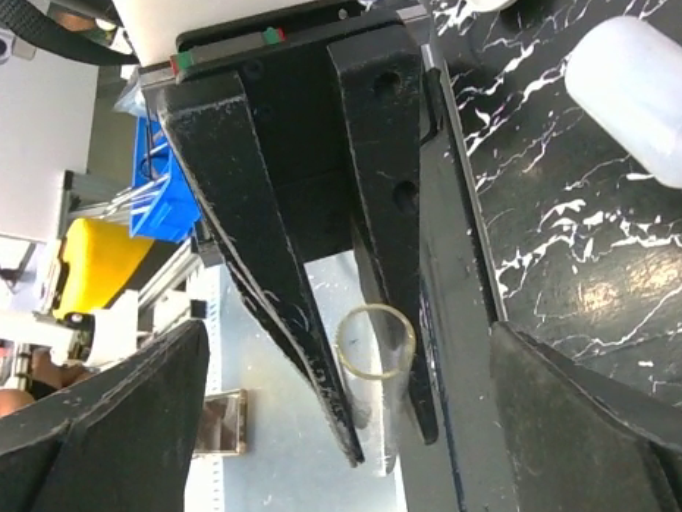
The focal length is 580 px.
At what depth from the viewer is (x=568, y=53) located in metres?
0.420

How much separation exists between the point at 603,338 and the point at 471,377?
0.110m

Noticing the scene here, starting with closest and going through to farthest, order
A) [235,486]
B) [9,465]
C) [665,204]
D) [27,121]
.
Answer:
[9,465] < [665,204] < [235,486] < [27,121]

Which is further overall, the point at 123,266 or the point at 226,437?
the point at 123,266

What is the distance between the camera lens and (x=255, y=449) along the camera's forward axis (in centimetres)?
68.1

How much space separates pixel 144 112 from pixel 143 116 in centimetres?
1.0

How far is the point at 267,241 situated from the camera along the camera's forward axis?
0.159m

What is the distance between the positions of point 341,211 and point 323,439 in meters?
0.433

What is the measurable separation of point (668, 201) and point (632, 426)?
12.34 inches

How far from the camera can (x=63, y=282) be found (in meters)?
1.918

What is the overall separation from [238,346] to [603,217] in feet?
1.701

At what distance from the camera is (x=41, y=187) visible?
2275 millimetres

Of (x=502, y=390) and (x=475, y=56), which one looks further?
(x=475, y=56)

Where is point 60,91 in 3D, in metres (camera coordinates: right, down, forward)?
(-1.192, -0.699, 2.457)

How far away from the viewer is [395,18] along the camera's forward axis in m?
0.147

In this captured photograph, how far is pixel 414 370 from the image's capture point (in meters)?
0.173

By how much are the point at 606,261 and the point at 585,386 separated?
0.302 metres

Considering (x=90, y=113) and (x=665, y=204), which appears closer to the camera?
(x=665, y=204)

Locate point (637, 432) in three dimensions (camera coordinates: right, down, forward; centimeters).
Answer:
(4.0, 2.3, 7.5)

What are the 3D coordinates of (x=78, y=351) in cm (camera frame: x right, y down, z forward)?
(-46.9, 17.0, 103.2)

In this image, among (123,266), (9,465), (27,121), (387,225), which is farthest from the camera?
(27,121)

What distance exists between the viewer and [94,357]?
103.2 centimetres

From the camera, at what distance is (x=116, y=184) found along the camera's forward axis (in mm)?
2447
